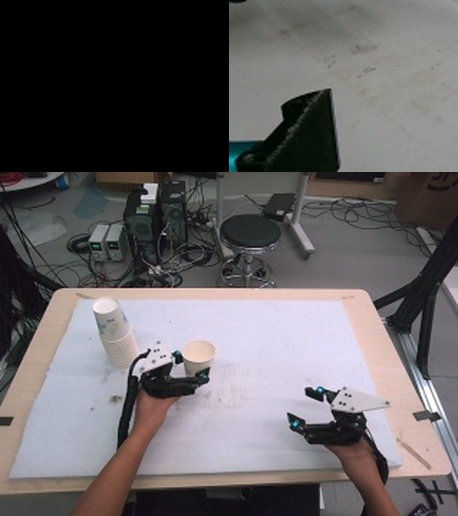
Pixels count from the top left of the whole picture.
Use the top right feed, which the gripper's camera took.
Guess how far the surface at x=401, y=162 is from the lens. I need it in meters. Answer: About 0.198 meters.
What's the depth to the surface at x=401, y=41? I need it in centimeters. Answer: About 30.3 centimeters.
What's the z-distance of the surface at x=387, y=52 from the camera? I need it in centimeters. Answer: About 29.1 centimeters.
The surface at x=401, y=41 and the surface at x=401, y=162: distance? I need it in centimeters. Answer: About 13.3 centimeters.
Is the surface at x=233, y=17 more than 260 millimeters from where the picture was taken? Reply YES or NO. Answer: YES.
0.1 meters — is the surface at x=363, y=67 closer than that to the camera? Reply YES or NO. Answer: NO.
